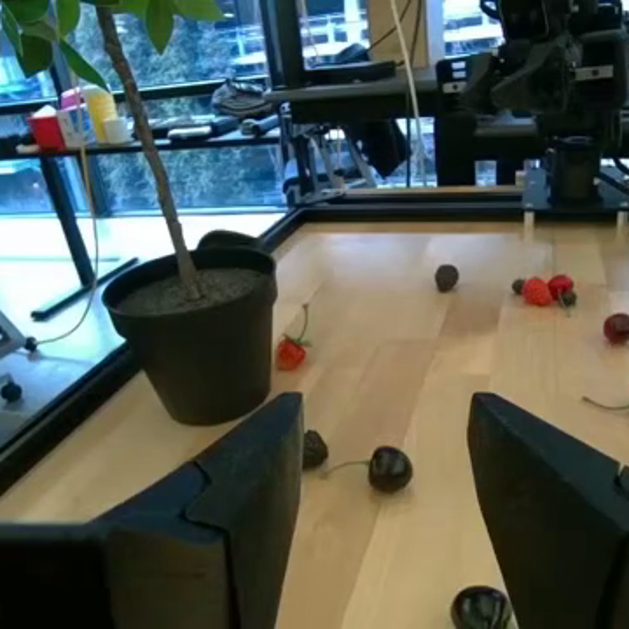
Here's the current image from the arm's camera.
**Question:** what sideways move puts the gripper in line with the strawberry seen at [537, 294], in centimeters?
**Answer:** 16.5 cm right

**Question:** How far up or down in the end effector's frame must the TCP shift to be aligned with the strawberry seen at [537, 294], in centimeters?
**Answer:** 9.4 cm down

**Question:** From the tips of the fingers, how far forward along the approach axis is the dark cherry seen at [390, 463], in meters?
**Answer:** roughly 0.173 m

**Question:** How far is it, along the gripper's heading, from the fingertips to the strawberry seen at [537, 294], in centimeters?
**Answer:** roughly 38.5 cm

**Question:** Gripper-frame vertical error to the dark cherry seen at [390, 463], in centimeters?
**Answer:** 12.8 cm down

